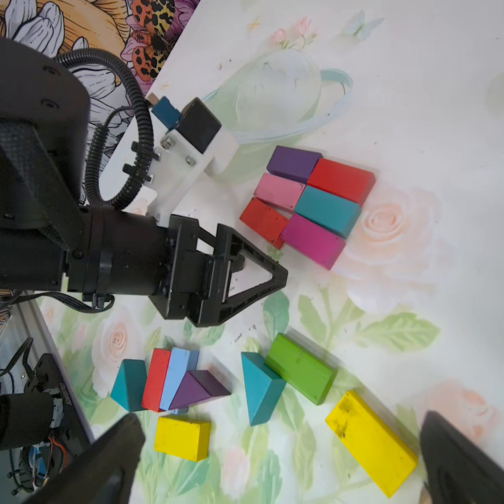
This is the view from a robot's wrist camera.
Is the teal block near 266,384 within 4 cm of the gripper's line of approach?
No

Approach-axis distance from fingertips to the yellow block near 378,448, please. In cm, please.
6 cm

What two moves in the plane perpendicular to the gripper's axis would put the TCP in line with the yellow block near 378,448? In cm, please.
7 cm to the right; 11 cm down

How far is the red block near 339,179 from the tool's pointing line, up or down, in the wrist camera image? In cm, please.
3 cm up

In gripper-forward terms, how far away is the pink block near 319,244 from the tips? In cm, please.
18 cm

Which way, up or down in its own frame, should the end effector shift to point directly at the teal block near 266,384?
Down

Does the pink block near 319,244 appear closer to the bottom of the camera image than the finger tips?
No

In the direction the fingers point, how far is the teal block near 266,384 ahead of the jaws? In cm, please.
11 cm

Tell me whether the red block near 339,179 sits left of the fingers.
No

